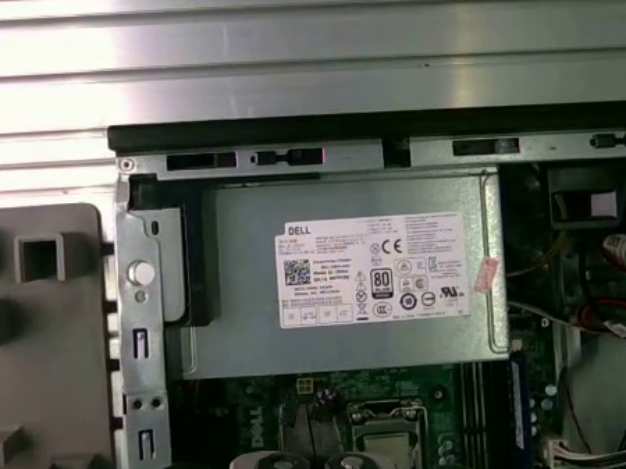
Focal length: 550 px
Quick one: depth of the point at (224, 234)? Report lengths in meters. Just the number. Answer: 0.220
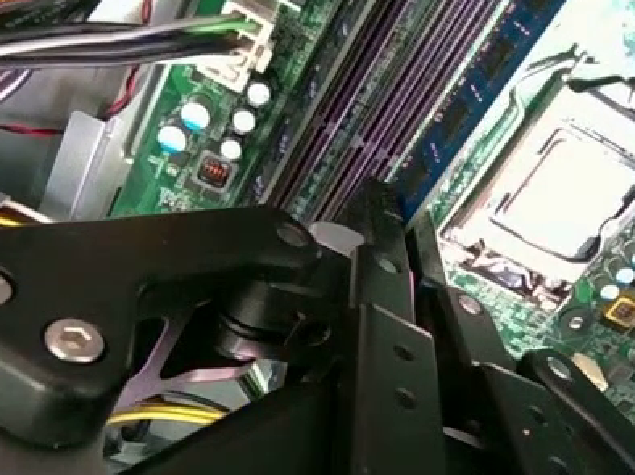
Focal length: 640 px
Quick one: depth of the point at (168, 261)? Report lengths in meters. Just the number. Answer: 0.096
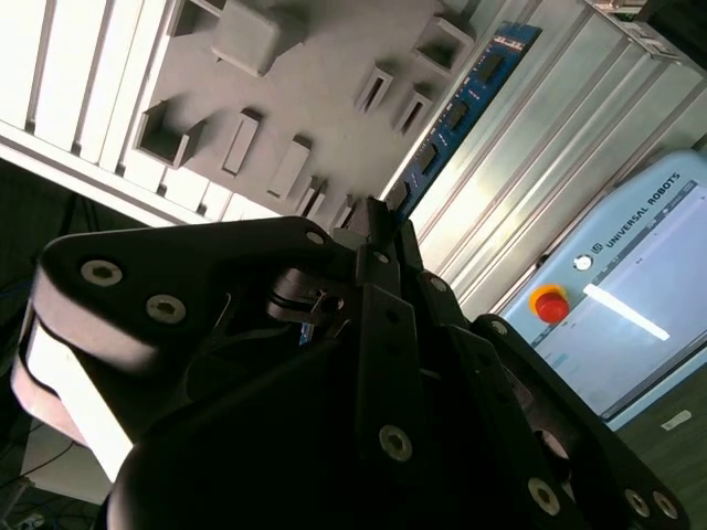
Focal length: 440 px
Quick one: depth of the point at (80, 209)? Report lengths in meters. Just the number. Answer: 1.201
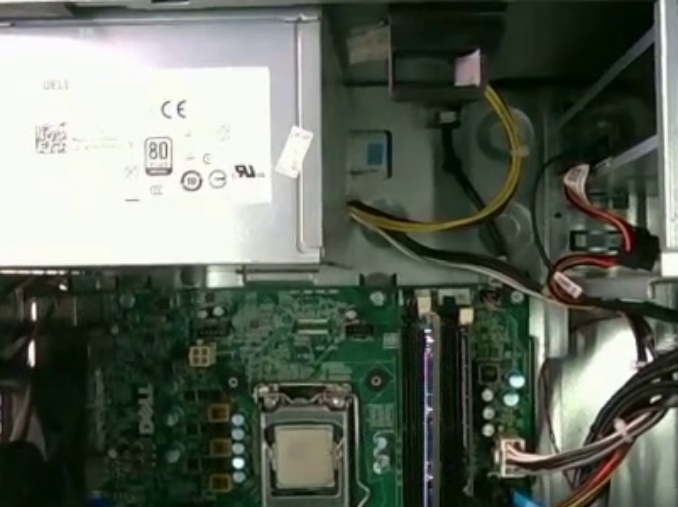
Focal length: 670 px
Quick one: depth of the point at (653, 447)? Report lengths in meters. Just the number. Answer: 0.351
